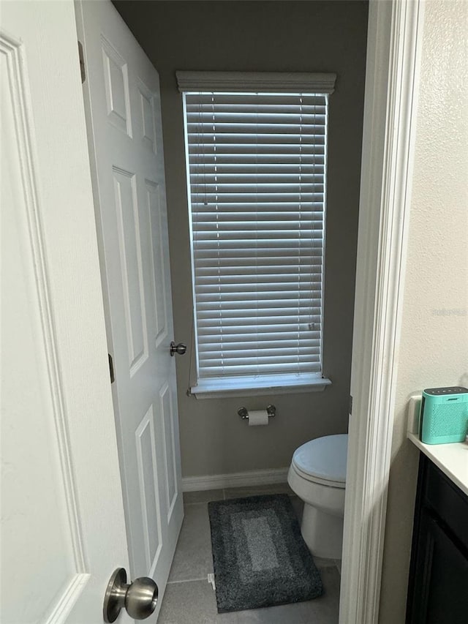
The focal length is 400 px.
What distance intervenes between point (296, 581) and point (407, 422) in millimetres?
1044

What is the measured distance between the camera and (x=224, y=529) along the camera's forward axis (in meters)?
2.00

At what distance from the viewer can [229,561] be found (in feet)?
5.91

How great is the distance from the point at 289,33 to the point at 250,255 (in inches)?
40.9

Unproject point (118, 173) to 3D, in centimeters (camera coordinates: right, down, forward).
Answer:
(-32, -39, 114)

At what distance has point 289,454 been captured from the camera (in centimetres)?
235

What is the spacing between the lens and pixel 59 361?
0.48 metres

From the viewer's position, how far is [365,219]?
1.00 metres

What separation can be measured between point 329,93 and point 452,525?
1.85 metres

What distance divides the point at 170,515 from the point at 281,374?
91 cm

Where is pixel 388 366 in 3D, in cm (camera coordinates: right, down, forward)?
(39, 14, 103)

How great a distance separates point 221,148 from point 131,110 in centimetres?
78

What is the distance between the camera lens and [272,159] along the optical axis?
2.00m

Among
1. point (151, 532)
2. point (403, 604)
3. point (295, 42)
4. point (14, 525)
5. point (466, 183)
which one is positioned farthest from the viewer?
point (295, 42)

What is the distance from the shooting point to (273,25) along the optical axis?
6.10ft

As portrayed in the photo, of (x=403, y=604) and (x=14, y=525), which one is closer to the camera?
(x=14, y=525)

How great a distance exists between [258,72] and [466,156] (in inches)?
49.3

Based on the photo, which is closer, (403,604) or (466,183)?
(466,183)

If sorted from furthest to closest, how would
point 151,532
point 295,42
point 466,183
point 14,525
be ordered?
point 295,42
point 151,532
point 466,183
point 14,525

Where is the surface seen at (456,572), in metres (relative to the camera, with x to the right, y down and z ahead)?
(0.53, 0.62, 0.97)

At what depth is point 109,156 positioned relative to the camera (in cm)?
105

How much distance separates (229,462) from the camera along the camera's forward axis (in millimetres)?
2312
